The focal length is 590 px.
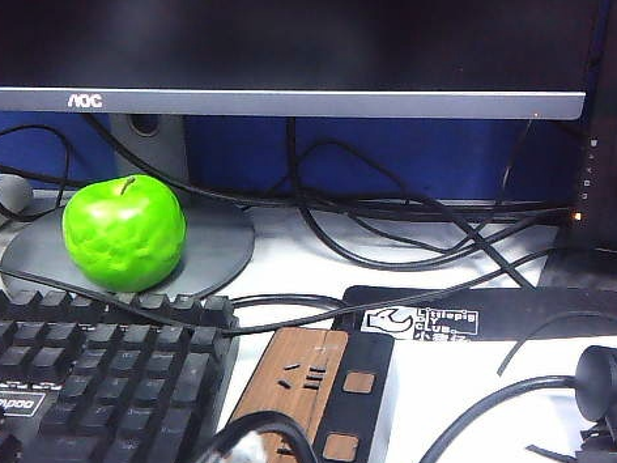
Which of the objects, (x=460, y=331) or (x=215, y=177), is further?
(x=215, y=177)

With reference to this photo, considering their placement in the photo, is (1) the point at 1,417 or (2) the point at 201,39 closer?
(1) the point at 1,417

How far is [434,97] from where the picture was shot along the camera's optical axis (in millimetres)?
358

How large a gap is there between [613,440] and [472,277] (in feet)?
0.592

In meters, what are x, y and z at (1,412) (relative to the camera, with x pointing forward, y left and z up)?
(0.291, 0.152, -0.090)

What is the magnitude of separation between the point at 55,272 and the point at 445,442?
29.7 centimetres

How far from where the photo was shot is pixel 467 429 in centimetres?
30.9

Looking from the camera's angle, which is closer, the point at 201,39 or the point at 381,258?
the point at 201,39

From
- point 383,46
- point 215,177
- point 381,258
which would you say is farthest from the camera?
point 215,177

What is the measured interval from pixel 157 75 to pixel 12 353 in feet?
0.609

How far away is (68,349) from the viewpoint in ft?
1.059

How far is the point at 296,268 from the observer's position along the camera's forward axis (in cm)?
46.1

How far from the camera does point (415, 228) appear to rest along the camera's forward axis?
511 mm

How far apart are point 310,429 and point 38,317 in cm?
18.6

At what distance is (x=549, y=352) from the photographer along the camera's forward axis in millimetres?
357

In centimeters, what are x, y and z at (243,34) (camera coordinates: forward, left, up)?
(35.5, 3.9, 11.8)

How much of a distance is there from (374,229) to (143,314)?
21.0 cm

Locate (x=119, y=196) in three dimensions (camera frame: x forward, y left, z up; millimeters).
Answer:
(384, 124, 23)

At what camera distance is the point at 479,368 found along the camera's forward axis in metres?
0.352

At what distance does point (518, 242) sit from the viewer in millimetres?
485

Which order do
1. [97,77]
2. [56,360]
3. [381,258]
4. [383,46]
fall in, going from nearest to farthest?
[56,360] → [383,46] → [97,77] → [381,258]

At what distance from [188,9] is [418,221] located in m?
0.242

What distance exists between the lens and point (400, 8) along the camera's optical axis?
33.9 centimetres
